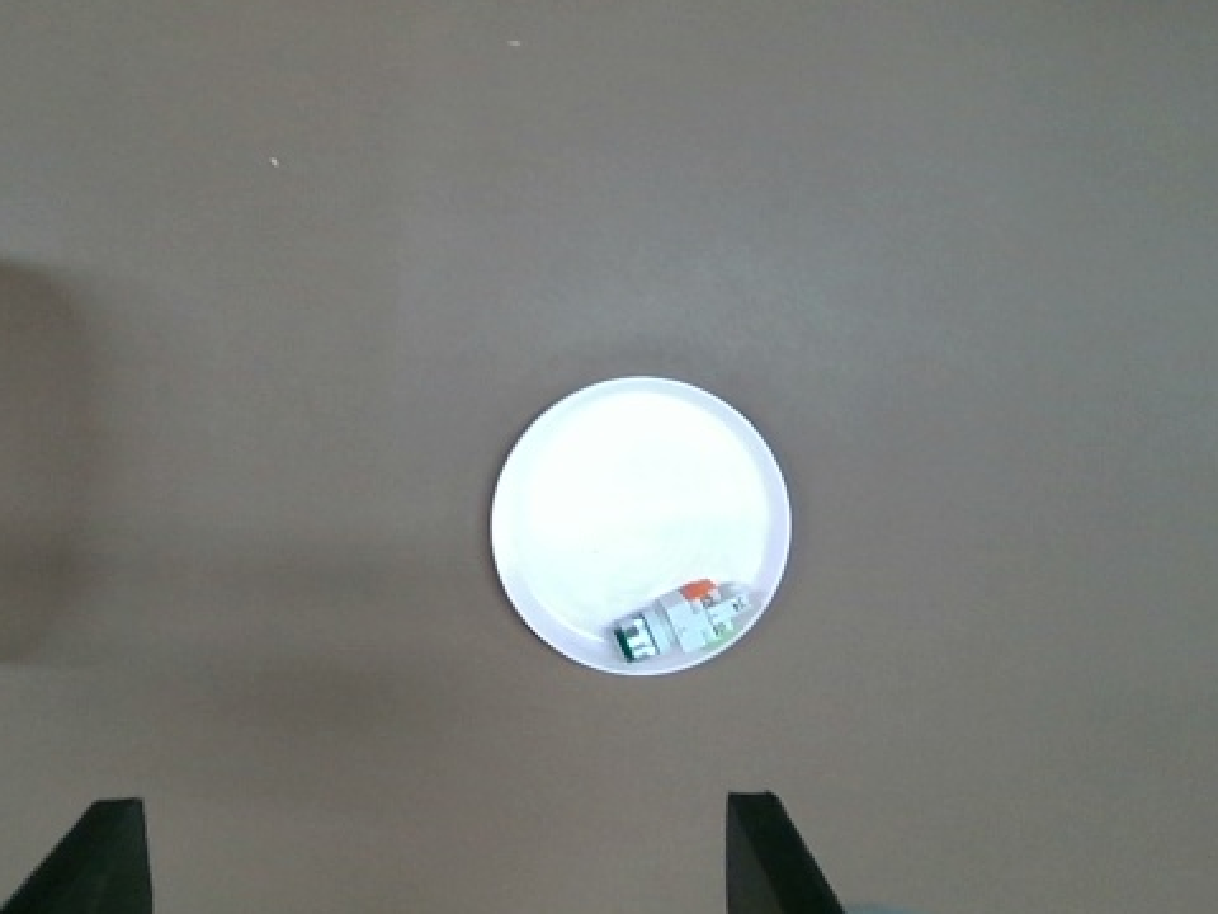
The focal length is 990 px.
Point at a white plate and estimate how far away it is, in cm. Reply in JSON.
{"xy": [640, 488], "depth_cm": 61.9}
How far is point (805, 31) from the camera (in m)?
0.61
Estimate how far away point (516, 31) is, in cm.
61.3
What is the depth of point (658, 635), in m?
0.60
